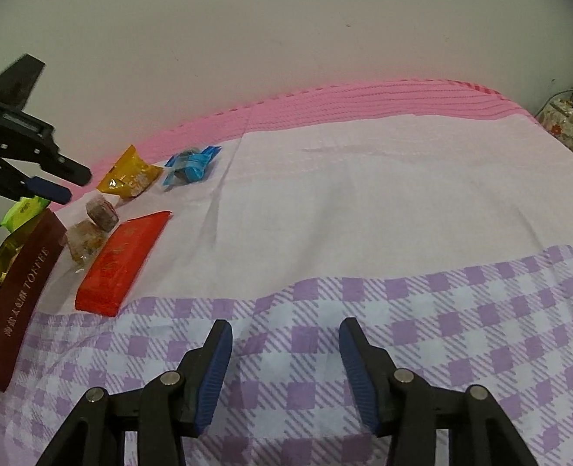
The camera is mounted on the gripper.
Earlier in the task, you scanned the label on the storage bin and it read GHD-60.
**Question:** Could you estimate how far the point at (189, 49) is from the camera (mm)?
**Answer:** Close to 360 mm.

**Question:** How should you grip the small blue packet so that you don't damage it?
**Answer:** Close the fingers gently around it and use only light force, since it looks like a soft wrapper that could crush or tear.

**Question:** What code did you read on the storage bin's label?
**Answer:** GHD-60

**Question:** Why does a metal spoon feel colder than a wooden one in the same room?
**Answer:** Metal conducts heat away from your hand faster than wood does, so it feels colder even at the same temperature.

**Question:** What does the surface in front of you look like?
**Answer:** It is covered with pale fabric that has a purple checked pattern nearest you and a pink band along the far side.

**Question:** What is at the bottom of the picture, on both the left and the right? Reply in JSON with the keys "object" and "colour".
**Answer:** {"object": "gripper fingers", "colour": "black"}

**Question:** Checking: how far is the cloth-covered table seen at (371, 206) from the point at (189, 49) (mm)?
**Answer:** Just about 416 mm.

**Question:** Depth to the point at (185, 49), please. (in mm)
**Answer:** Roughly 358 mm.

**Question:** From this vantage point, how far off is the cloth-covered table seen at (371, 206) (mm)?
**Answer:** The cloth-covered table seen at (371, 206) sits about 181 mm away.

